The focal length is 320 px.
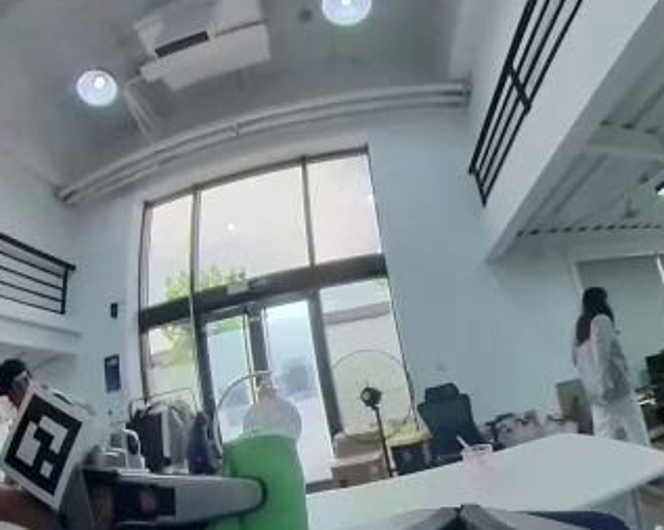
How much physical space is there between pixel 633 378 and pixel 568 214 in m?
2.267

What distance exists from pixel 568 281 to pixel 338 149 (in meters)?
3.633

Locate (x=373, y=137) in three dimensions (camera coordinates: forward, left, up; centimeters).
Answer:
(450.8, -49.1, 176.7)

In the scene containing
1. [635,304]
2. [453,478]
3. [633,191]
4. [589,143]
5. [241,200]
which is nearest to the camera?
[453,478]

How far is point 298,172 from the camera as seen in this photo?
16.049 ft

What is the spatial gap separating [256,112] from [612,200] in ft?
14.464

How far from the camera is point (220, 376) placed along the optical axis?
408.8 centimetres

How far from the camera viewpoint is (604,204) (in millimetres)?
2744

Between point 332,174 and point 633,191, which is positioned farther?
point 332,174

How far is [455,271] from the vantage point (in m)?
3.572

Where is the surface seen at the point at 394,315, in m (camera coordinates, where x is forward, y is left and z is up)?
(3.640, -0.701, -0.565)

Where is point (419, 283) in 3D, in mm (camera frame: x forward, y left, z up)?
(3617, -987, -195)

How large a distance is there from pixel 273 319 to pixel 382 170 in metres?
2.330

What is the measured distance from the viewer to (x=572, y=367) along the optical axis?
280.9 cm

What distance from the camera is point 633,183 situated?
90.82 inches

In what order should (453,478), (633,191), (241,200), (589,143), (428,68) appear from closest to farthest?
(453,478) → (589,143) → (633,191) → (428,68) → (241,200)

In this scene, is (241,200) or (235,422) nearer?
(235,422)

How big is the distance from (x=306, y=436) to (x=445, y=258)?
269.9cm

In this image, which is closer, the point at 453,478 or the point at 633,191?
the point at 453,478

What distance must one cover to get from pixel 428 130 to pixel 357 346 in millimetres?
3082

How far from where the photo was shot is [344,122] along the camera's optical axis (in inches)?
181.45

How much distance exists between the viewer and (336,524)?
648mm

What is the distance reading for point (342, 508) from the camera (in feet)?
2.506
